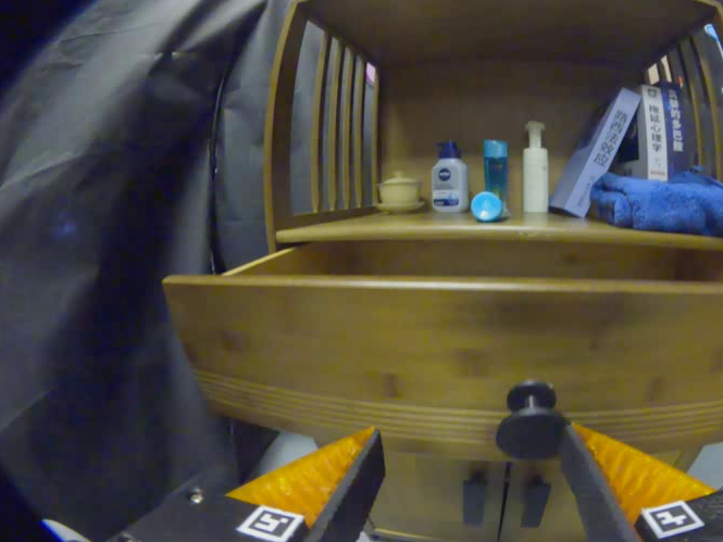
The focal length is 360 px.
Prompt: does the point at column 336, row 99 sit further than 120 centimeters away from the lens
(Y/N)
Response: N.

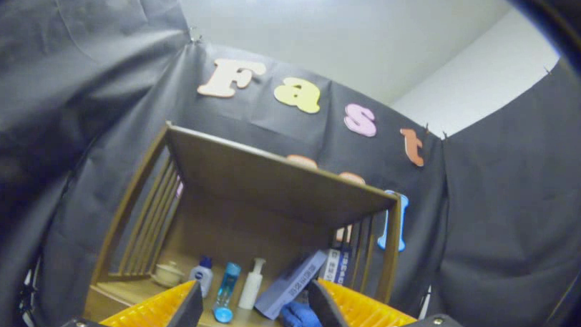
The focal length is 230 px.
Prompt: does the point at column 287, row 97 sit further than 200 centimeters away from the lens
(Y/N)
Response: N.

